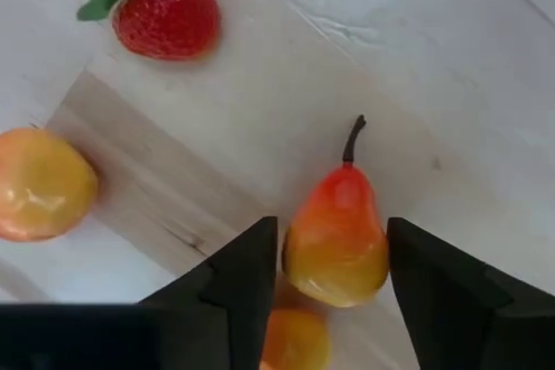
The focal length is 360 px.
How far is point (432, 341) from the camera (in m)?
0.076
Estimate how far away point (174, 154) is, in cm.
11.3
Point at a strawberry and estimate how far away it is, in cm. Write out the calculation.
Location: (167, 16)
Edges: (77, 13), (219, 13)
Size in the image = 219 - 77 = 142 px
Actual size: about 3.4 cm
Distance from the camera = focal length * actual size / size in the image = 360 * 3.4 / 142 = 8.6 cm
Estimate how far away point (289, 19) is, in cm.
10.3
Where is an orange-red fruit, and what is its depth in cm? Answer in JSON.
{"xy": [27, 178], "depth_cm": 9.1}
